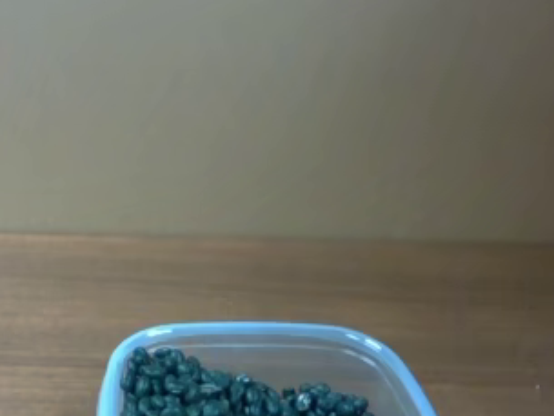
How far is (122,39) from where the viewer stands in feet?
1.799

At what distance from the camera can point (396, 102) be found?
0.622 m

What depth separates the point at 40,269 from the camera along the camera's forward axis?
524 mm

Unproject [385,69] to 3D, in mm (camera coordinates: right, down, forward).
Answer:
(102, -133, 607)

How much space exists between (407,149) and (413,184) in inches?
1.57

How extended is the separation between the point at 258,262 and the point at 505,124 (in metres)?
0.292

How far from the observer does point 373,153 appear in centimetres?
63.8

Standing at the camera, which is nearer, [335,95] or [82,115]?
[82,115]

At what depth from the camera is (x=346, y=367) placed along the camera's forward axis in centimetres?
34.5

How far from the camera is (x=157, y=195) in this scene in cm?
61.0

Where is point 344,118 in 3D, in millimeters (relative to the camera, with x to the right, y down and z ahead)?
(64, -88, 618)

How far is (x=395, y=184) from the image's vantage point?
0.656 metres

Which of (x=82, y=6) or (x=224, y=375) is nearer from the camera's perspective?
(x=224, y=375)

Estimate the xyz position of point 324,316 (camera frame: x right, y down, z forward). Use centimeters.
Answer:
(3.8, 9.2, 50.5)

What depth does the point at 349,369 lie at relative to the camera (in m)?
0.344

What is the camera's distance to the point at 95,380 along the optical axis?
38.7 cm

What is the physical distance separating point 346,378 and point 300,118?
1.065 ft

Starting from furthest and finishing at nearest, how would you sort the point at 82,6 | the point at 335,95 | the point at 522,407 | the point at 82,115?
1. the point at 335,95
2. the point at 82,115
3. the point at 82,6
4. the point at 522,407

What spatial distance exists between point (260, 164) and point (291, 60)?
0.106 m

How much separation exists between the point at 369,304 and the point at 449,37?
10.64 inches

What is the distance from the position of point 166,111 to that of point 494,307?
354 mm

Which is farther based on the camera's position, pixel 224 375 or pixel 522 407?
pixel 522 407

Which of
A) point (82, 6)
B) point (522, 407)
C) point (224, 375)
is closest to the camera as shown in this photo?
point (224, 375)
